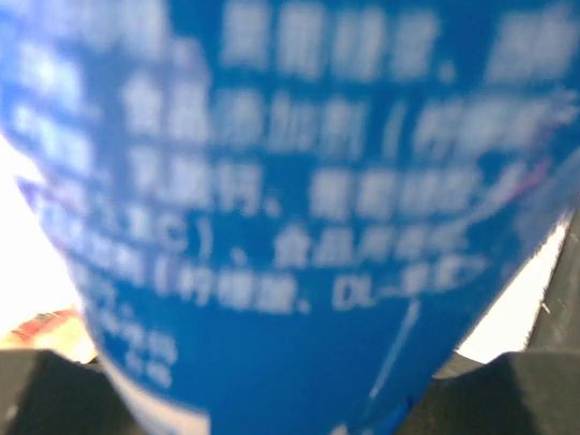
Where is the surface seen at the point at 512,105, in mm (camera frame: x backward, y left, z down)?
(-40, -21, -11)

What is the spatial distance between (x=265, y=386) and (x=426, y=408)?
0.085 ft

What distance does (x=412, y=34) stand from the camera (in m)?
0.04

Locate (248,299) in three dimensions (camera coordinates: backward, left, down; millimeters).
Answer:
(-47, 5, 9)

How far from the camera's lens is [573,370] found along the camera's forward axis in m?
0.04

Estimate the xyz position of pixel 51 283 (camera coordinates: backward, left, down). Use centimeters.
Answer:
(-24.7, 14.1, 3.9)

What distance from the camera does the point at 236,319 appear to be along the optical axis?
0.05 metres

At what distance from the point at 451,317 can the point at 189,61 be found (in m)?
0.04

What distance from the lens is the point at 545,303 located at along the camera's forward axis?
0.27m

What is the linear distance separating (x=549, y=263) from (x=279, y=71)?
288 mm

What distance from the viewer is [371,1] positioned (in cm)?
3.6

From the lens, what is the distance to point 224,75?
38mm

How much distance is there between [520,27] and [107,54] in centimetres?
3.7

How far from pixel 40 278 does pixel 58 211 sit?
0.24 metres

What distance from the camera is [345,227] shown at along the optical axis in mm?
44

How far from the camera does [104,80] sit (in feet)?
0.13

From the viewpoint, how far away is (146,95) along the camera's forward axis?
0.129 feet

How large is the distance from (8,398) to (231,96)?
0.04m
